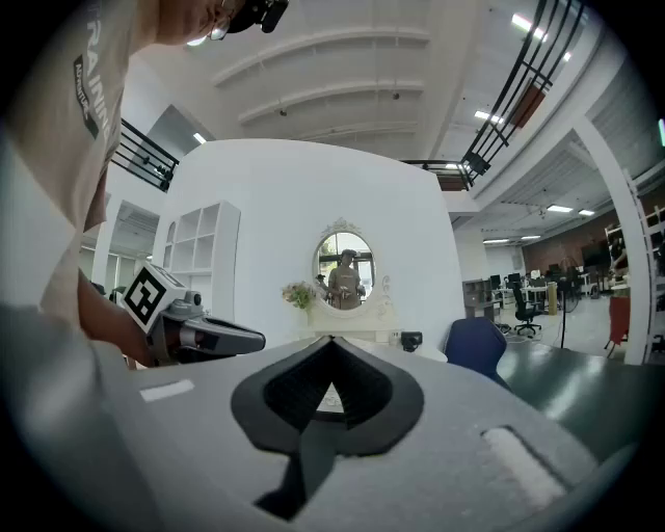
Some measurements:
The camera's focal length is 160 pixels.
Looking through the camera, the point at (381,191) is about forty-six inches away.
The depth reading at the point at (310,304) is forty-two inches.
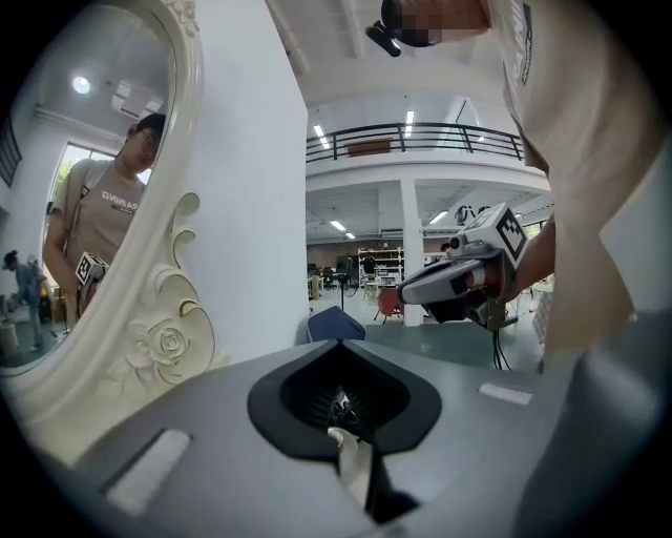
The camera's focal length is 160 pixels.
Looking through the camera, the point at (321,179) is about ninety-eight inches away.
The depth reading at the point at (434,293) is six inches.
